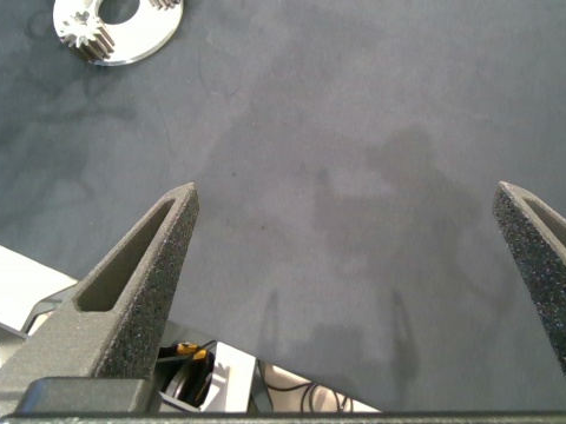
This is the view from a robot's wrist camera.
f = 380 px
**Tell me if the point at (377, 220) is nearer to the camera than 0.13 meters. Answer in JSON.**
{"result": false}

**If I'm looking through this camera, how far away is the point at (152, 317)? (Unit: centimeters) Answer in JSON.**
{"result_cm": 9.3}

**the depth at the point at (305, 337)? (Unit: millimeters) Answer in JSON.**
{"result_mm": 320}

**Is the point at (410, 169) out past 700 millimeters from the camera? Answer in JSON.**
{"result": false}

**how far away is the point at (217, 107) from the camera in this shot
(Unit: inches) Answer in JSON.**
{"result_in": 15.0}

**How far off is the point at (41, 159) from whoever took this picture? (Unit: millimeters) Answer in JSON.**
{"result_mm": 391}

